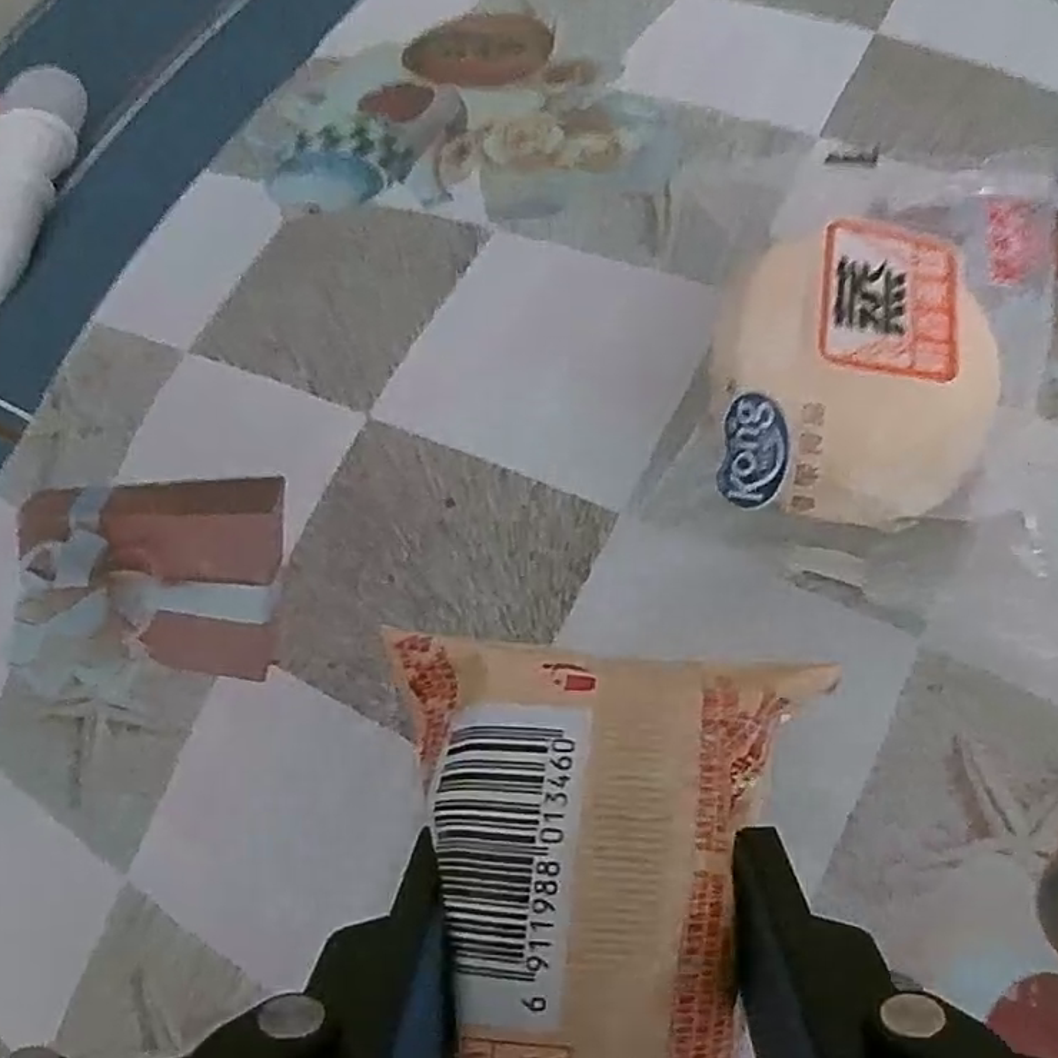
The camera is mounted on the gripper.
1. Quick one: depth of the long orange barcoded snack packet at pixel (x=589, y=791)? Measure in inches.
4.1 inches
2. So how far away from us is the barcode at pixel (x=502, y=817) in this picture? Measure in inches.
4.1 inches
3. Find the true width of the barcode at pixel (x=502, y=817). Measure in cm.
1.6 centimeters
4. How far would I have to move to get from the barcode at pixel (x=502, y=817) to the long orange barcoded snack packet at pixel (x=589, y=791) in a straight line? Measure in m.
0.011 meters
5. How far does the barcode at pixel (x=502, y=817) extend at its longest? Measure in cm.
3.2 centimeters
